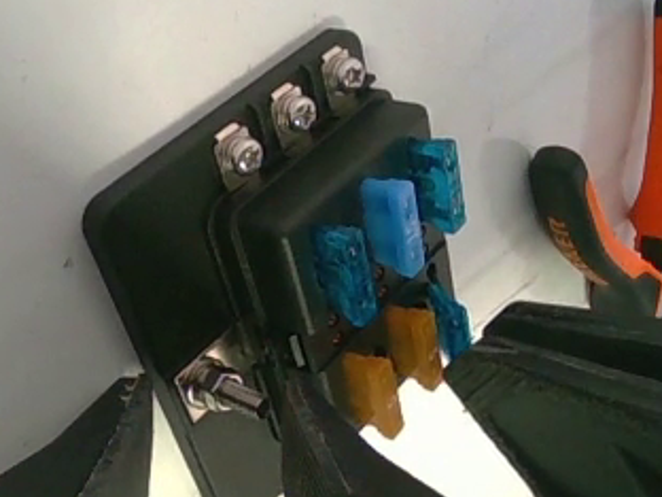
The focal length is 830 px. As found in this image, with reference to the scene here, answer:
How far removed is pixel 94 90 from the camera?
0.127 m

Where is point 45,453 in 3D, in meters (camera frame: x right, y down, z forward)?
(-0.036, 0.026, 0.099)

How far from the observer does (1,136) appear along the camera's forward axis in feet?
0.379

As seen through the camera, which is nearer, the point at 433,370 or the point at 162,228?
the point at 162,228

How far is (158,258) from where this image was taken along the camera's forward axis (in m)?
0.138

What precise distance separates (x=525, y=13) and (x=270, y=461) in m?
0.134

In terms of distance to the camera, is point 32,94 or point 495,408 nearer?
point 32,94

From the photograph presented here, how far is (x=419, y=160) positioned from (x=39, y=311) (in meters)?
0.076

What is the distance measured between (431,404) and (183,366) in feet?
0.357

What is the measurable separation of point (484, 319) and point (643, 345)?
0.095 m

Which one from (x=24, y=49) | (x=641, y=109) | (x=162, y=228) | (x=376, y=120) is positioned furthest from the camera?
(x=641, y=109)

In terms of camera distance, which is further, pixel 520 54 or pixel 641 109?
pixel 641 109

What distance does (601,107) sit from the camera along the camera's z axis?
0.281 m

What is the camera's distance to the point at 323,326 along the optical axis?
0.495 ft

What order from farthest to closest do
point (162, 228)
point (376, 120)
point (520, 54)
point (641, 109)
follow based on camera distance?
point (641, 109) > point (520, 54) > point (376, 120) > point (162, 228)

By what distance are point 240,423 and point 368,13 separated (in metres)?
0.088

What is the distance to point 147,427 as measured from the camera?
0.424ft

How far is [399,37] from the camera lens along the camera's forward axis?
7.35 inches

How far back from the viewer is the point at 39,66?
118mm

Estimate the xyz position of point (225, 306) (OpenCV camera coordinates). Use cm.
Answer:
(-2.0, 1.1, 15.2)

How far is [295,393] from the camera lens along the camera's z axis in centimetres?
13.3

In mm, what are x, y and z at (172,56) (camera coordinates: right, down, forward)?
(-27, -32, 138)

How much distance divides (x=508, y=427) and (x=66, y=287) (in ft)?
0.289
